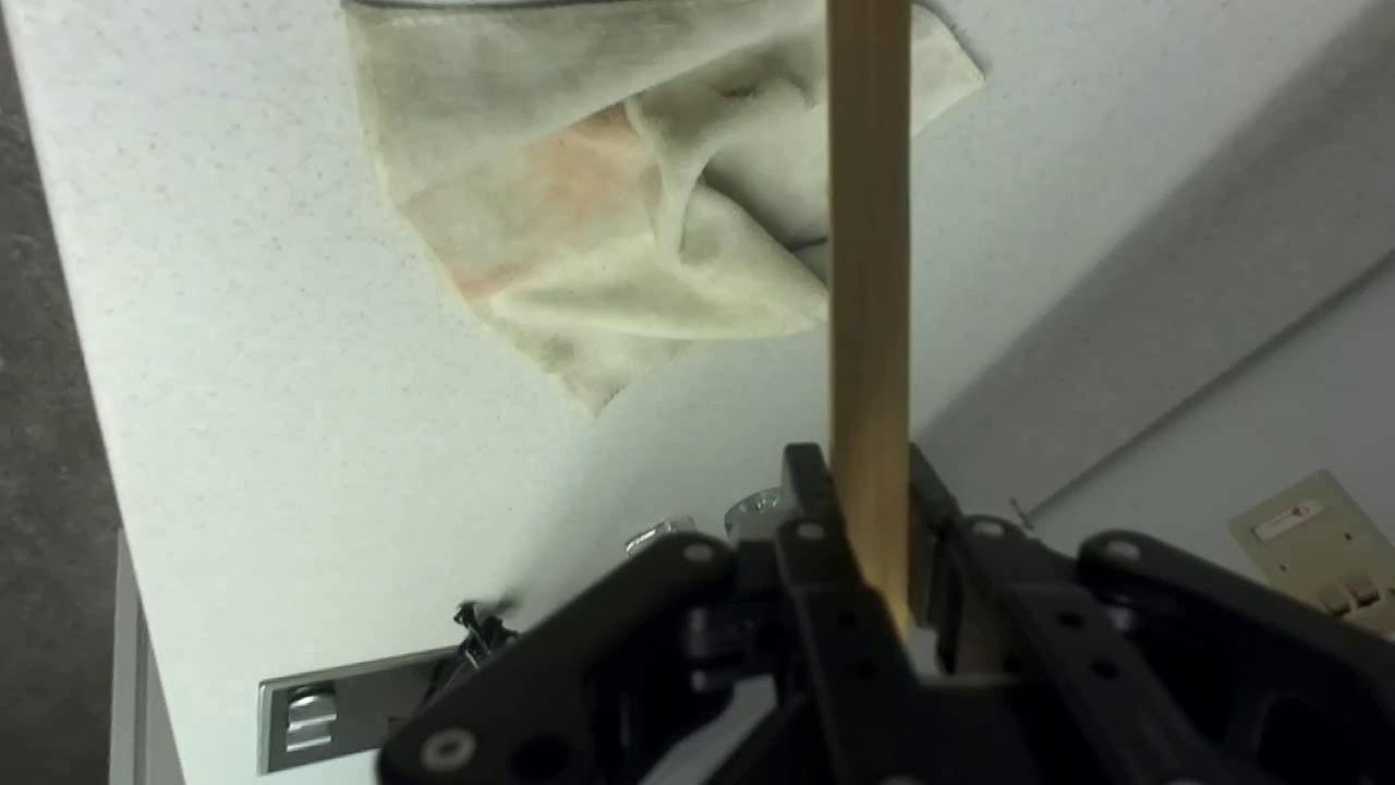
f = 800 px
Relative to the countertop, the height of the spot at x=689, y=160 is 3.5 cm.
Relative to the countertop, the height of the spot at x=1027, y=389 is 3.4 cm.
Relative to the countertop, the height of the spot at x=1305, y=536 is 21.7 cm.
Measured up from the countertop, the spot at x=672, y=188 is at 3.7 cm.
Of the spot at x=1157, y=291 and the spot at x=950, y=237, the spot at x=1157, y=291 is higher.
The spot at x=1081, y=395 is 6.5 cm above the countertop.
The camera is 27.0 cm above the countertop.
